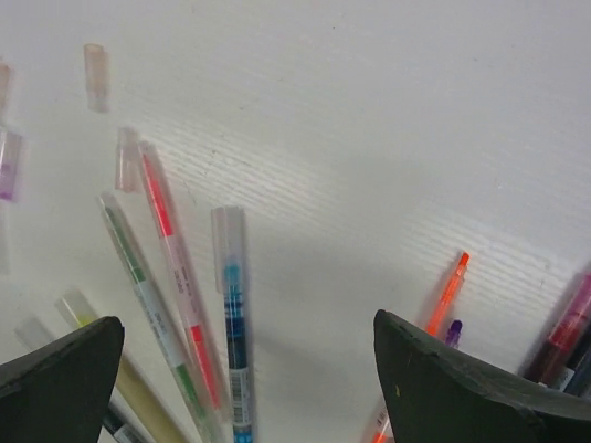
Q1. Report the longest visible dimension of the small pale translucent cap at (x=227, y=218). Round it.
A1. 4 cm

Q2. What is the distance between the camera and the green pen at (x=128, y=249)?
[a] 50 cm
[b] 11 cm
[c] 23 cm
A2. [c] 23 cm

Q3. Distance, the green pen at (x=128, y=249) to the small pale translucent cap at (x=227, y=218)?
[a] 1 cm
[b] 2 cm
[c] 3 cm
[d] 6 cm
A3. [d] 6 cm

